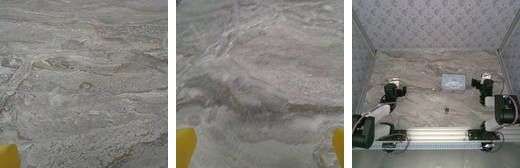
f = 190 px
I want to know how far the surface at (48, 131) is from the surface at (81, 72). 7.8 cm
Which object lies further away from the lens, the surface at (165, 7) or the surface at (81, 72)? the surface at (165, 7)
What's the depth to the surface at (48, 131)? 18.2 cm
From the camera, how far is the surface at (19, 57)? 25.3 cm
The surface at (52, 79) is how far from the camera? 22.2 cm
